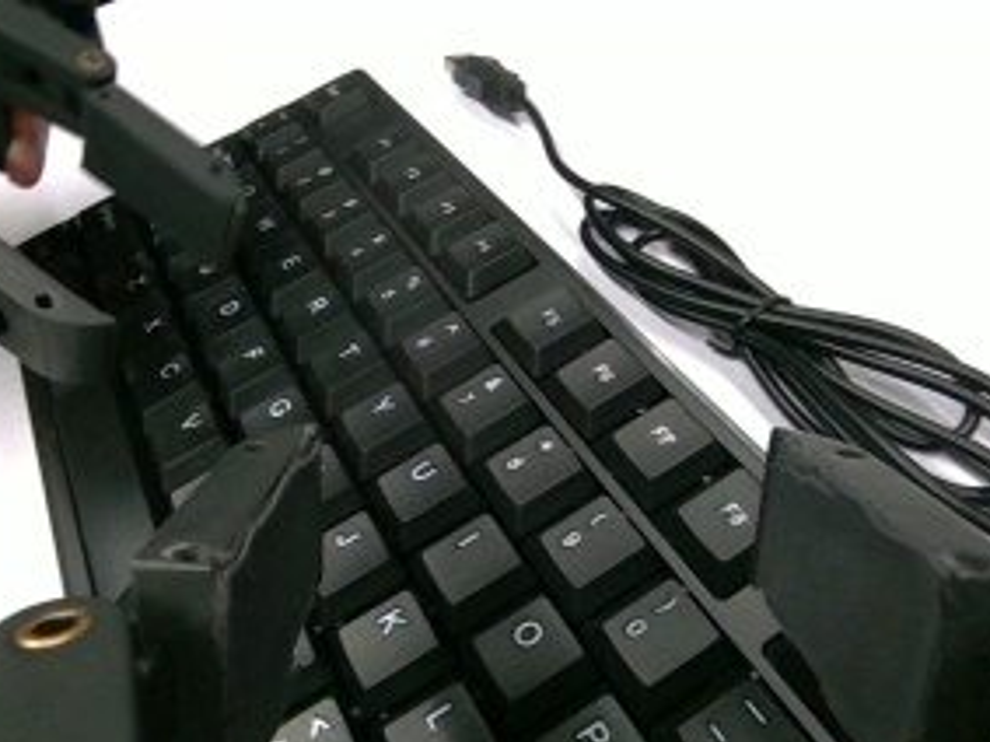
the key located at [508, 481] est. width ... 17 millimetres.
